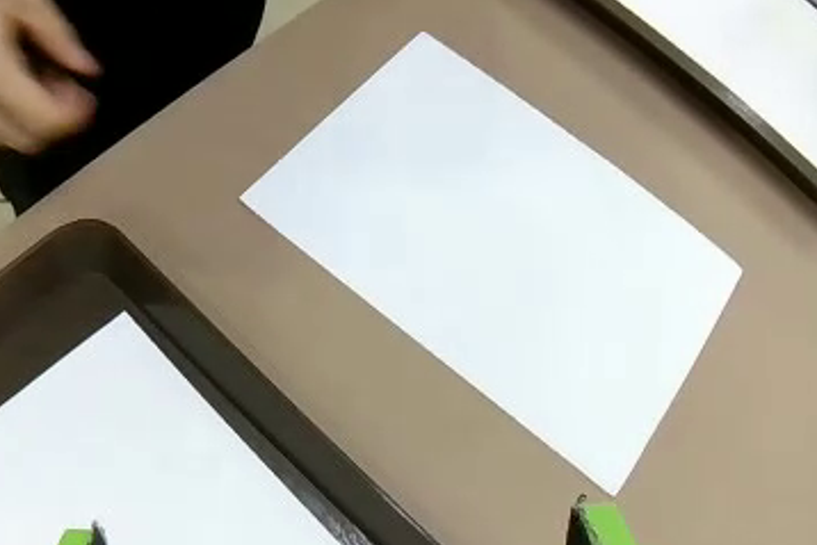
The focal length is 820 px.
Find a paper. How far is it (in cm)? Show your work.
Position in the image: (512, 251)
Edges: (336, 112), (680, 383)
Apparent size = sqrt((680 - 336)**2 + (383 - 112)**2) = 438 px
Physical size ~ 30.1 cm
Distance from the camera = focal length * physical size / apparent size = 820 * 30.1 / 438 = 56.4 cm
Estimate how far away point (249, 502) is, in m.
0.444
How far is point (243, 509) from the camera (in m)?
0.442
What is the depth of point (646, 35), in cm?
60.6
